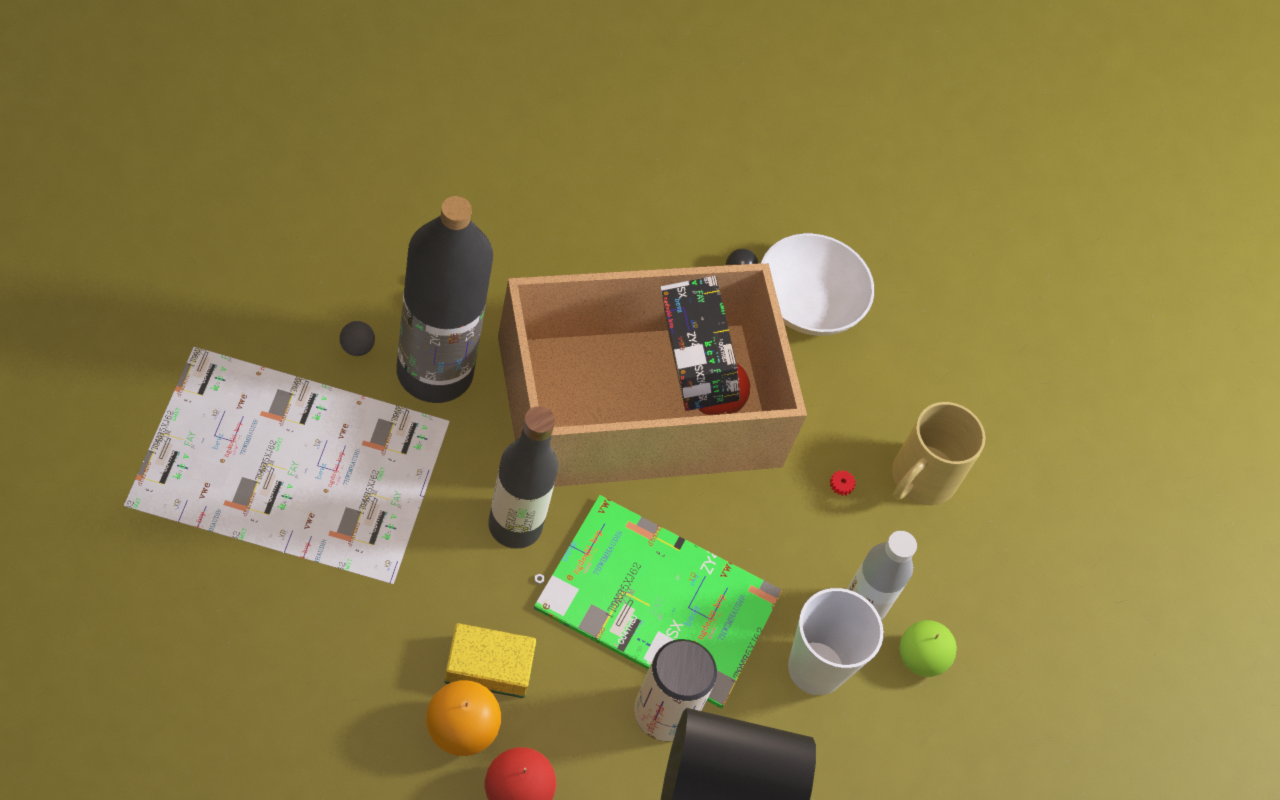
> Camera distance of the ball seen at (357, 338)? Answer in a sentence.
I'd estimate 7.0 feet.
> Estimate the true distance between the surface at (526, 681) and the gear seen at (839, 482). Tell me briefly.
About 1.5 feet.
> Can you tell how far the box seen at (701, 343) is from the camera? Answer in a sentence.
It's roughly 6.8 feet from the lens.
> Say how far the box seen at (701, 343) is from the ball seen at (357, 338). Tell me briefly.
Best guess: 1.3 feet.
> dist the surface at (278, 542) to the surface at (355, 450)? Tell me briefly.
0.5 feet
